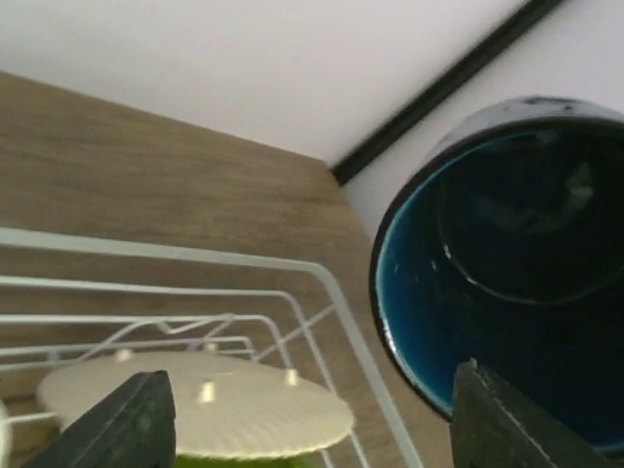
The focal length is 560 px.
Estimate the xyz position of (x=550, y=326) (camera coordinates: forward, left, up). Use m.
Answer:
(0.190, -0.081, -0.031)

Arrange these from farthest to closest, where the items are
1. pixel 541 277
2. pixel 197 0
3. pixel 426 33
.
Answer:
pixel 426 33 > pixel 197 0 > pixel 541 277

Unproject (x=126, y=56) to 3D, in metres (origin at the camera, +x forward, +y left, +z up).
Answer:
(0.538, 0.183, 0.176)

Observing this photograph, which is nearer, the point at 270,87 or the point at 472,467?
the point at 472,467

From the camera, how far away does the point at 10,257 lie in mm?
388

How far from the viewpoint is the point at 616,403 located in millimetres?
154

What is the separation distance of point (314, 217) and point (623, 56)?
1.485ft

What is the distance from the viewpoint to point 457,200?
0.193 metres

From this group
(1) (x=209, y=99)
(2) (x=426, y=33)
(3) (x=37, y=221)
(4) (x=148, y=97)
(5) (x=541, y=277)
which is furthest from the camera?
(2) (x=426, y=33)

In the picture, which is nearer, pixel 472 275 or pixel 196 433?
pixel 472 275

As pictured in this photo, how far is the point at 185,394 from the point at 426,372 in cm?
16.1

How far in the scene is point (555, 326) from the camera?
7.47 inches

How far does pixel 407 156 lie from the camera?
2.868 ft

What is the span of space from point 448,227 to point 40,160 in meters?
0.386

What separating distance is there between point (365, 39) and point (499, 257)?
0.538 meters

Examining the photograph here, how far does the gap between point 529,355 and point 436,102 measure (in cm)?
70.7

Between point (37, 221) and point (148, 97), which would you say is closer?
point (37, 221)

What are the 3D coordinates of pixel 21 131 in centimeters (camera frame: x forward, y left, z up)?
(46.3, 24.6, 8.7)

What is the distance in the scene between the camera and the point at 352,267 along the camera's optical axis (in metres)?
0.747

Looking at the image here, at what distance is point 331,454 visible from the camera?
50.9 centimetres

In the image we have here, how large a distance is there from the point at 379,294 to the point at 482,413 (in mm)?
78

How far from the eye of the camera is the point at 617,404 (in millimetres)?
153

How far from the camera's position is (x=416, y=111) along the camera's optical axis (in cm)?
84.6
